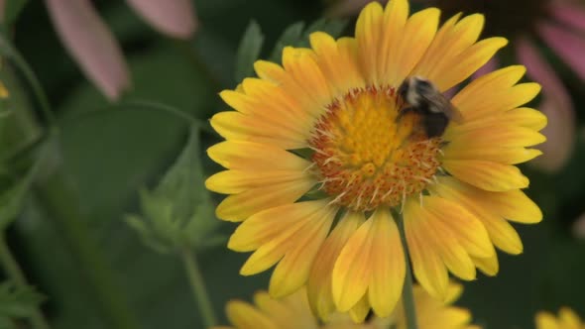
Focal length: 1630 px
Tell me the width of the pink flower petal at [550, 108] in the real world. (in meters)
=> About 0.010 m.
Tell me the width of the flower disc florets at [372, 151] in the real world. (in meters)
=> About 0.027 m.
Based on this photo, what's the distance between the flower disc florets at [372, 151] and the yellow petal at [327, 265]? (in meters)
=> About 0.032 m.
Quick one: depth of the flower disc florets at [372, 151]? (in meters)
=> About 0.355 m.
